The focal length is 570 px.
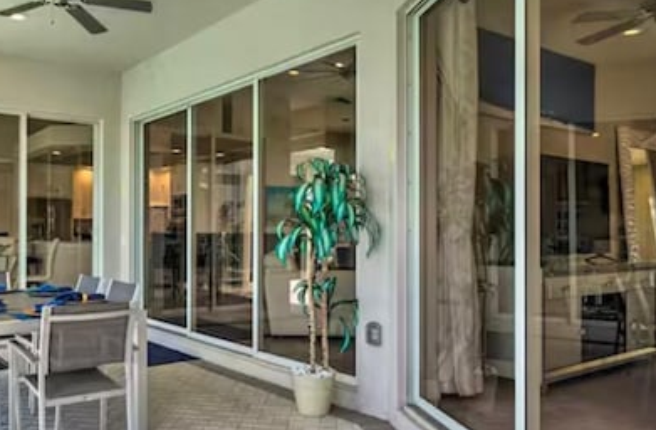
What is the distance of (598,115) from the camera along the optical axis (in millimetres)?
5820

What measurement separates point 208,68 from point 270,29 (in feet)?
3.32

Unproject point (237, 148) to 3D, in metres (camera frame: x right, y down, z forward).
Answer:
(-0.88, -0.63, 5.39)

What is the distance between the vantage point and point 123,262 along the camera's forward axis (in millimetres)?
6839

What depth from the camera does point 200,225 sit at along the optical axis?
5923 mm

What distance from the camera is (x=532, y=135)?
2.58 m

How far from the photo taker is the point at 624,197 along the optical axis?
6.12 meters

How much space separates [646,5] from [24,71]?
20.2ft

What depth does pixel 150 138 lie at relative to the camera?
6742mm

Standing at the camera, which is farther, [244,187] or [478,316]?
[244,187]

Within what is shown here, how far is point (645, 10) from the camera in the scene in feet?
16.8

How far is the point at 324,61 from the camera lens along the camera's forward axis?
14.9 feet

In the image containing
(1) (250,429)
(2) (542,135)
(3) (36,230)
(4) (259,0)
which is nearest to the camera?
(2) (542,135)

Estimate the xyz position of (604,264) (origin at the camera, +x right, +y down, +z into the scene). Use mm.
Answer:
(2459, 447, 5476)

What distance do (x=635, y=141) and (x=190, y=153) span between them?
4.59 metres

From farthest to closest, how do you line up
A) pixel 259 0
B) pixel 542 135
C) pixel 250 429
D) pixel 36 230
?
pixel 36 230, pixel 259 0, pixel 250 429, pixel 542 135

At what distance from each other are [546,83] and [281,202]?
2.50 m

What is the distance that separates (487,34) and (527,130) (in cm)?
91

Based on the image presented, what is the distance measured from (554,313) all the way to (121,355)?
260cm

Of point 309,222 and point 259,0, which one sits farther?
point 259,0

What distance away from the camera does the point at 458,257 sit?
371cm

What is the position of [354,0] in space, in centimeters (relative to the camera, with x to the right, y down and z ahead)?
(17, -149, 405)

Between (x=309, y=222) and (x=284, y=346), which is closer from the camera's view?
(x=309, y=222)
